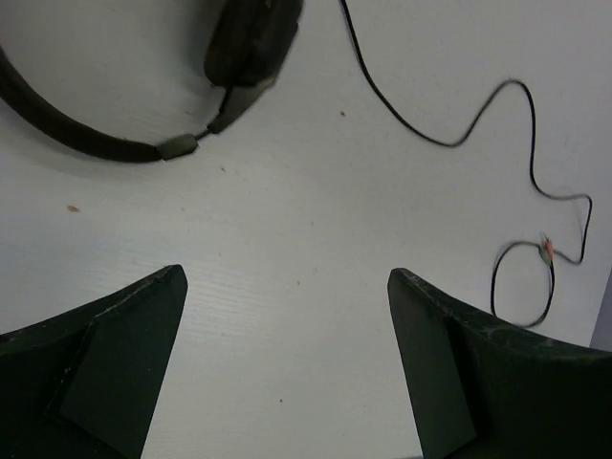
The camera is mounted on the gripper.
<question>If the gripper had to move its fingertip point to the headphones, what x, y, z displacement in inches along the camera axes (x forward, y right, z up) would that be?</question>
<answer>[2.6, -0.8, 5.3]</answer>
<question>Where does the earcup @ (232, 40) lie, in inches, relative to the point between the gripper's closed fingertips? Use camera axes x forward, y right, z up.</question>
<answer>[2.8, -1.3, 5.1]</answer>
